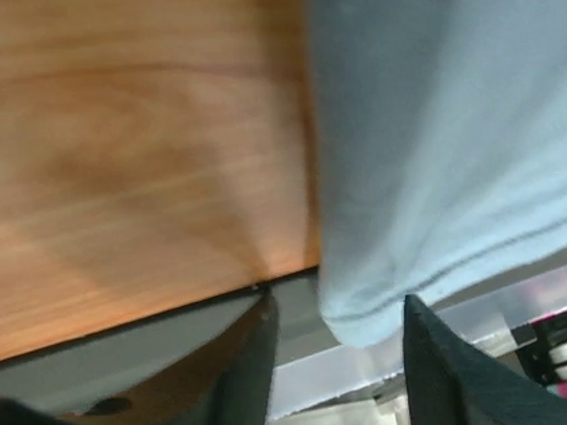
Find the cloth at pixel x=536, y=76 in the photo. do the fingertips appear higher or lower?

Lower

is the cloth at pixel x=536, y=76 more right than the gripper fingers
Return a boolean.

True

